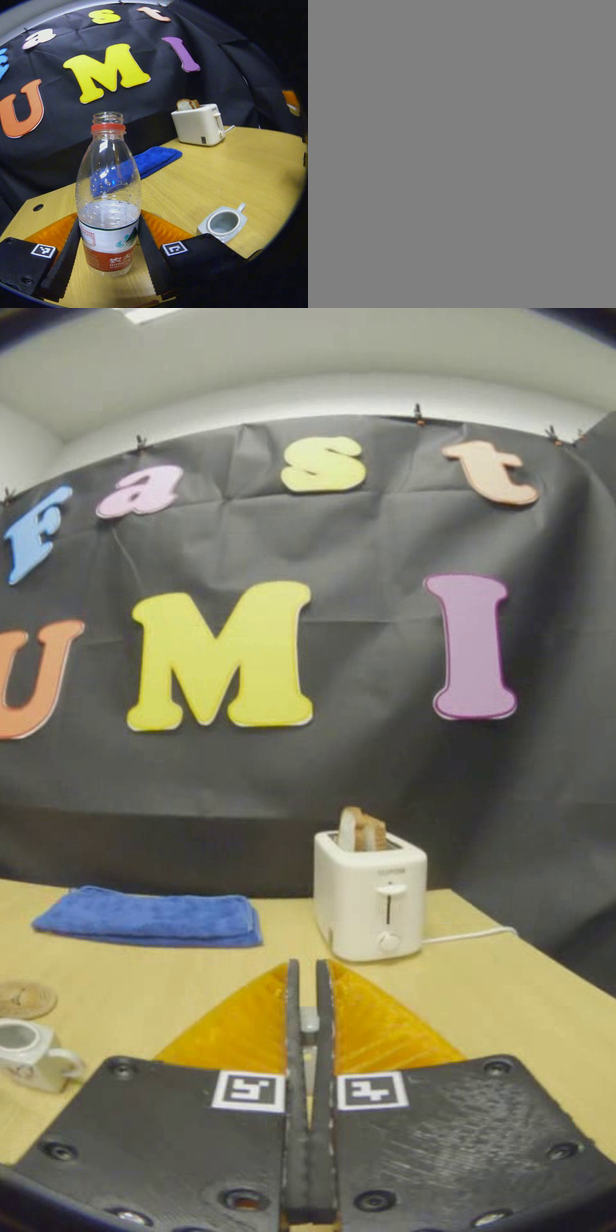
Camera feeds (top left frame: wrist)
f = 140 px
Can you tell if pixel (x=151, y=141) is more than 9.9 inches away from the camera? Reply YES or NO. YES
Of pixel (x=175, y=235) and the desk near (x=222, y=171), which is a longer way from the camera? the desk near (x=222, y=171)
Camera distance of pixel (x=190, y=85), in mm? 592 millimeters
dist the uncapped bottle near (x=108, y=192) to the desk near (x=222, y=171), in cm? 33.6 centimeters
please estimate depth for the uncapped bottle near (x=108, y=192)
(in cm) 8.9 centimeters
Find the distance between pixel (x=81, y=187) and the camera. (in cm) 8.9 centimeters
